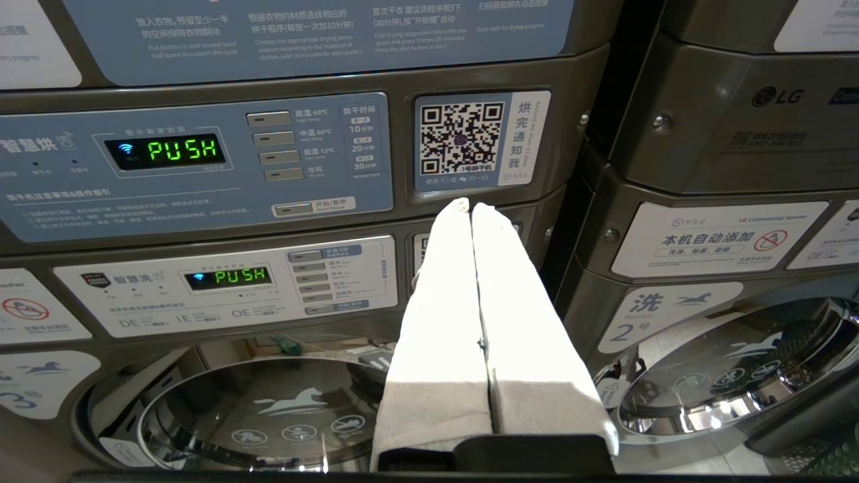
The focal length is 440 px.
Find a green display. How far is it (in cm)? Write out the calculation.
Location: (182, 150)
Opposite edges: (112, 156), (221, 148)
Size in pixels = sqrt((221 - 112)^2 + (156 - 148)^2) = 109 px
Physical size ≈ 7.2 cm
Depth = focal length * physical size / size in pixels = 440 * 7.2 / 109 = 29.1 cm
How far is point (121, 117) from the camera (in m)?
0.276
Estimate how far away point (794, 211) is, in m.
0.446
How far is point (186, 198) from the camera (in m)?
0.328
